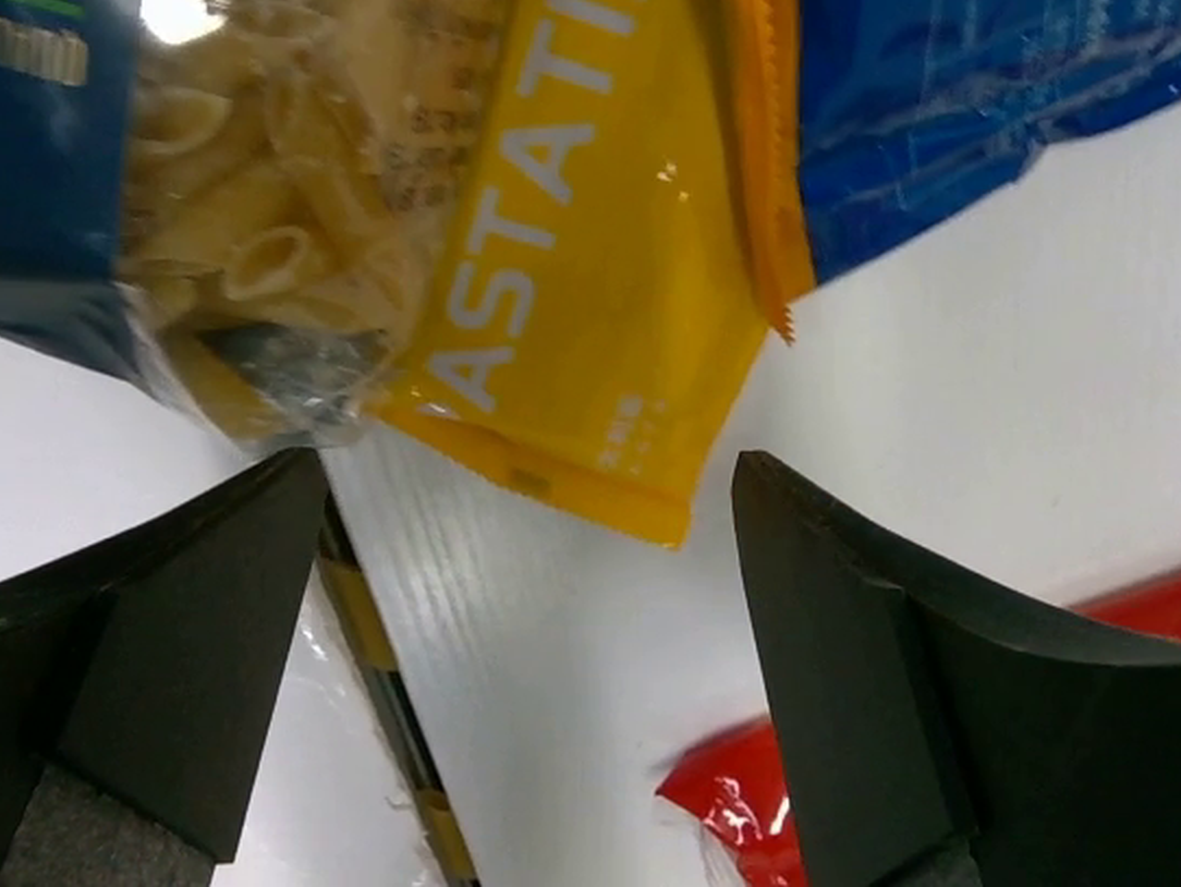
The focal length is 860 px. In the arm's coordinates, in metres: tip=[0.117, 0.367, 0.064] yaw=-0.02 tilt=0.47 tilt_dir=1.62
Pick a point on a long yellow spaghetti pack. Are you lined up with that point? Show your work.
Long yellow spaghetti pack: pixel (593, 330)
Going straight down, the gripper lands at: (535, 396)
Error right in the image ≈ 0.012 m
Error up in the image ≈ 0.013 m
Image right, in the arm's axes = (cos(yaw), sin(yaw)) = (cos(-0.02), sin(-0.02)) = (1.000, -0.020)
Image up, in the arm's axes = (-sin(yaw), cos(yaw)) = (0.020, 1.000)
Move = error right × image right + error up × image up = 0.012 × (1.000, -0.020) + 0.013 × (0.020, 1.000) = (0.012, 0.013) m
Goal = tip + move = (0.117, 0.367) + (0.012, 0.013) = (0.129, 0.380) m
Length of the move = √(0.012² + 0.013²) = 0.018 m
Lined up (within 0.02 m)? 0.018 < 0.02, so yes
